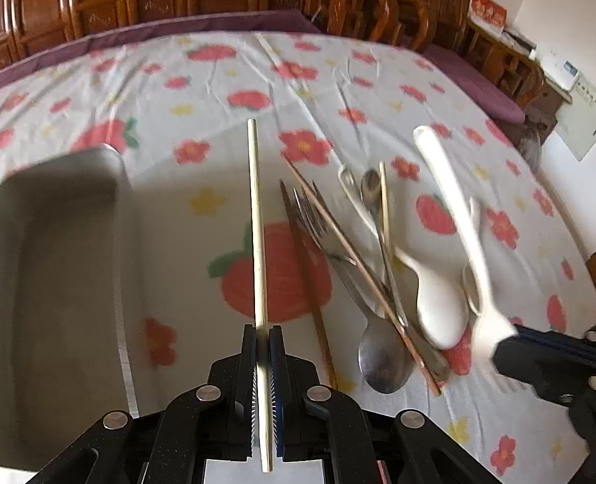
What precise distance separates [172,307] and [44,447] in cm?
13.9

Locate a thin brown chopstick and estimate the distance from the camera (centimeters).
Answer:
[361, 264], 21.3 centimeters

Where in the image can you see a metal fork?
[320,230]

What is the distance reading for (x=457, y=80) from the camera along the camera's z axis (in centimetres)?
76.9

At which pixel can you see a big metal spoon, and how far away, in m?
(383,358), 0.178 m

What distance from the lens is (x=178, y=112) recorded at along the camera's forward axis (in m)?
0.290

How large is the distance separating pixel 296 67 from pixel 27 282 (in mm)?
423

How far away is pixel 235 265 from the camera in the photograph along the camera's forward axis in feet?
0.671

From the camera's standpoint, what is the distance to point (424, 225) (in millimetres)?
261

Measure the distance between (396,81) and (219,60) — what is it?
0.934ft

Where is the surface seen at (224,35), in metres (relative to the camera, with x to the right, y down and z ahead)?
(-0.118, -0.377, 0.438)

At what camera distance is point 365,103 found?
36.3 centimetres

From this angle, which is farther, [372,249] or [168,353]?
[372,249]

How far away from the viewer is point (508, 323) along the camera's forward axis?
99 mm

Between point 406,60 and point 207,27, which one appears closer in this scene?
point 406,60

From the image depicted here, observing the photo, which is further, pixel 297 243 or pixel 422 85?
pixel 422 85

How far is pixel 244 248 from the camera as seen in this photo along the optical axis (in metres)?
0.213

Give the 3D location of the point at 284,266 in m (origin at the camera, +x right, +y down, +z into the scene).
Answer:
(-0.010, 0.018, 0.211)

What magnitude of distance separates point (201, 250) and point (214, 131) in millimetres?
139

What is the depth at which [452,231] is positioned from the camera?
0.266 metres
